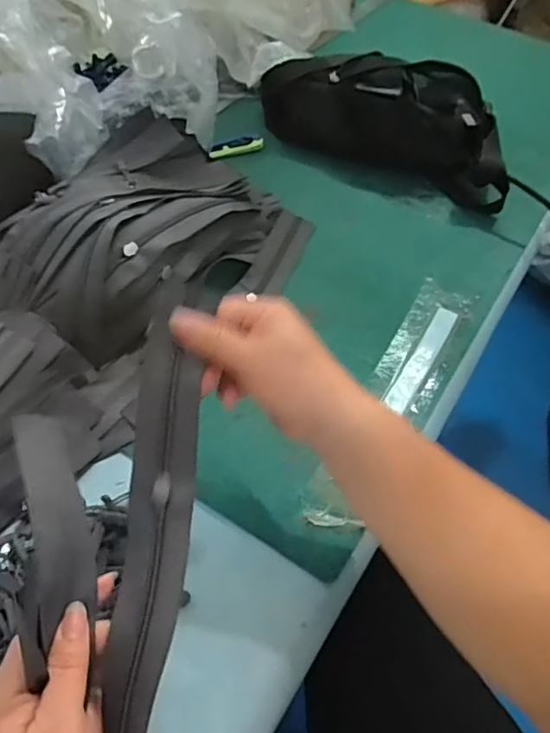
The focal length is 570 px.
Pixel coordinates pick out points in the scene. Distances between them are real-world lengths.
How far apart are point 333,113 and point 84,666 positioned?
607mm

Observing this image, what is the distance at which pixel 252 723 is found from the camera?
0.350 metres

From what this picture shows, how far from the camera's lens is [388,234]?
2.018 ft

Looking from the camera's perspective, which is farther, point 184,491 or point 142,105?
point 142,105

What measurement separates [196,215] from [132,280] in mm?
92

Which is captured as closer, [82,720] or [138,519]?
[82,720]

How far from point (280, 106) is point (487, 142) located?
0.808 feet

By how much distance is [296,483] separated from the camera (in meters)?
0.435

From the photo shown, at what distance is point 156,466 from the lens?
348 mm

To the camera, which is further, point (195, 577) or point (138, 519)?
point (195, 577)

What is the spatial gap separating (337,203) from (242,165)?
0.115m

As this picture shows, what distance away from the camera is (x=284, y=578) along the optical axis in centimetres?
39.4

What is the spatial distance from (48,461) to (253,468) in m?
0.155

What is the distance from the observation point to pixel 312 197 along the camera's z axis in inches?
24.85

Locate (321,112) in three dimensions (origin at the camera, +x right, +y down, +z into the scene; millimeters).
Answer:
(54, -298, 671)

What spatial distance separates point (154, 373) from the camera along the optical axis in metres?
0.354

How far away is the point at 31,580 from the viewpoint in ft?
0.986

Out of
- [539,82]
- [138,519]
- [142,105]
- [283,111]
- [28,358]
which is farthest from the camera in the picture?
[539,82]

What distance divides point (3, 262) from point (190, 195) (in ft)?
0.571

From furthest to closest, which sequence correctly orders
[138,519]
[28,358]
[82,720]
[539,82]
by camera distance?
[539,82] > [28,358] > [138,519] > [82,720]

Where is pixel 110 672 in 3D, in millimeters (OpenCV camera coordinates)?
(-90, 168, 313)

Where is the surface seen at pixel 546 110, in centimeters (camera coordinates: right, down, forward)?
(37.2, -35.1, 78.1)

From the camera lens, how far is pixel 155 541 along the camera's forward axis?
0.336 metres
